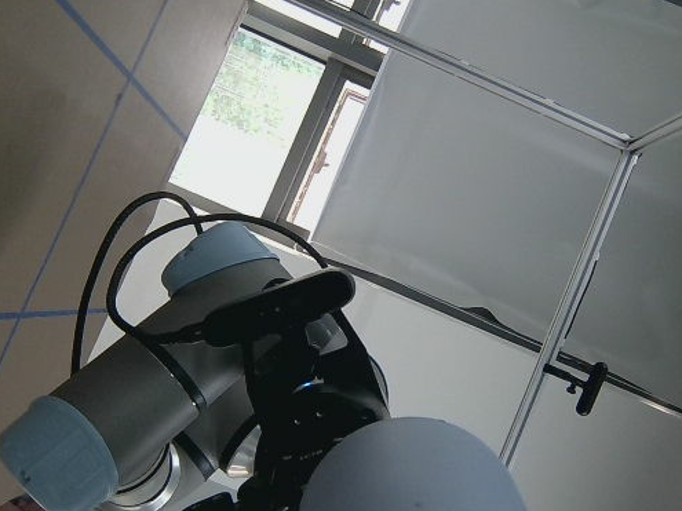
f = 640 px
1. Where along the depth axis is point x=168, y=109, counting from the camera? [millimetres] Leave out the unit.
1221
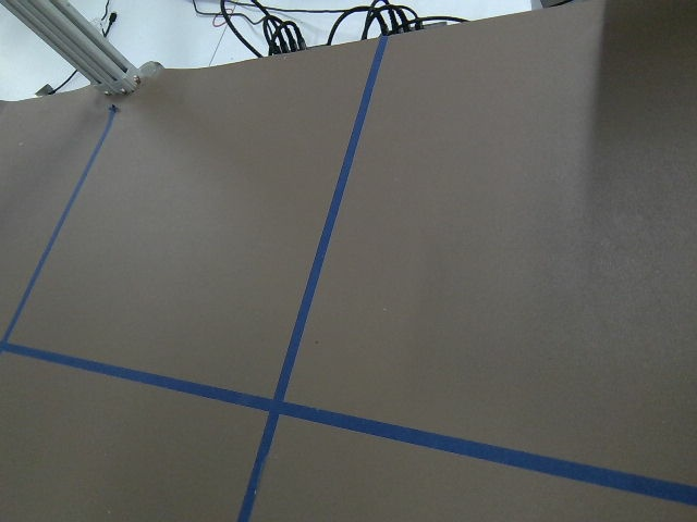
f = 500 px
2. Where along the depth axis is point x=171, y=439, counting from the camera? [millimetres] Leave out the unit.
429
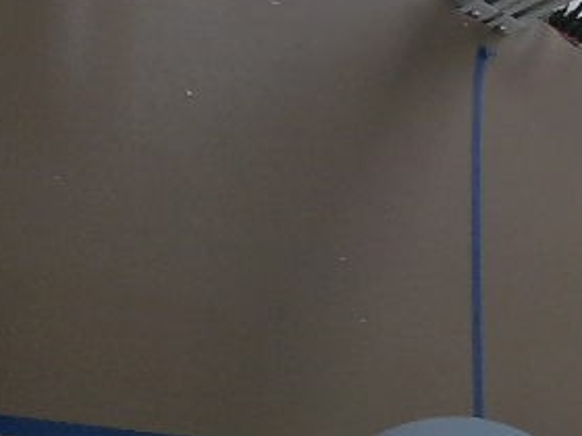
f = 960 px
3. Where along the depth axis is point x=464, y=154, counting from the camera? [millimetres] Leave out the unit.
754
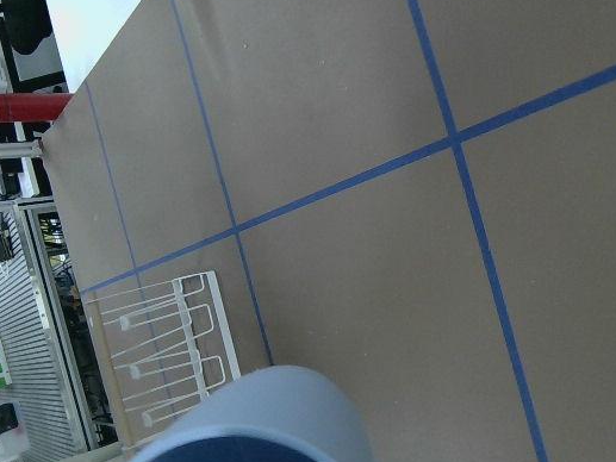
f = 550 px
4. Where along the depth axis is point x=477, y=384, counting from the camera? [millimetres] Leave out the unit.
518
